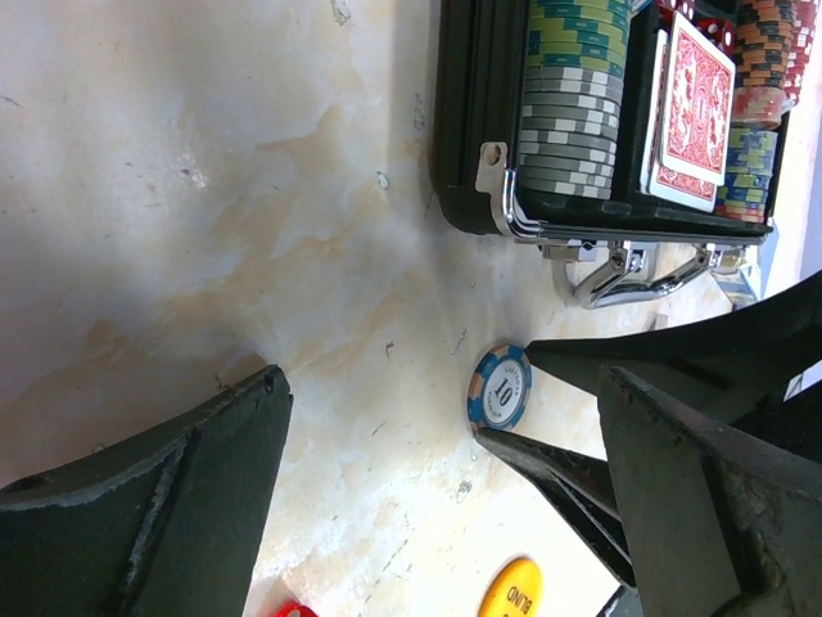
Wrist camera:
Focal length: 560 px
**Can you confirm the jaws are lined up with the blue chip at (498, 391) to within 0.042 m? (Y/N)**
N.

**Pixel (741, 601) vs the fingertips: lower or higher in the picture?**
Lower.

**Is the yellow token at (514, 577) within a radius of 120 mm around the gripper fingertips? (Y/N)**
N.

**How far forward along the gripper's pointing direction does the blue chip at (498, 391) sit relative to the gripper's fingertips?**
Approximately 1.6 in.

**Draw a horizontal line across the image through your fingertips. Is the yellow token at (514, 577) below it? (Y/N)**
Y.

